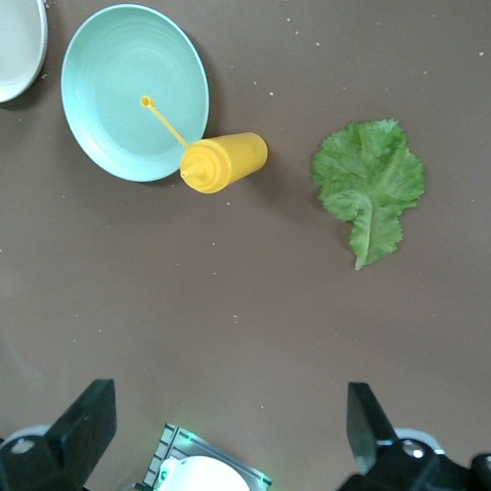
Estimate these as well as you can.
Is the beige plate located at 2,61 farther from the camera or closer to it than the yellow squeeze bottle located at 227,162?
farther
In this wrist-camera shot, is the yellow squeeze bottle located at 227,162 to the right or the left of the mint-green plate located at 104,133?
right
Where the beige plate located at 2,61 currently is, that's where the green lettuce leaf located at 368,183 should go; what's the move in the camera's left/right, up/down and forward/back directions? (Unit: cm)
left: 46.6 cm, then up: 17.6 cm, then forward: 7.8 cm
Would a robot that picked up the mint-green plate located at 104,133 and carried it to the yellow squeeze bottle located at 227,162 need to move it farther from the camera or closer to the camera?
closer
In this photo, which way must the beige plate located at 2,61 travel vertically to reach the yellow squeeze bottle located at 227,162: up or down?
down
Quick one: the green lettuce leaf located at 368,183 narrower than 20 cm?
yes
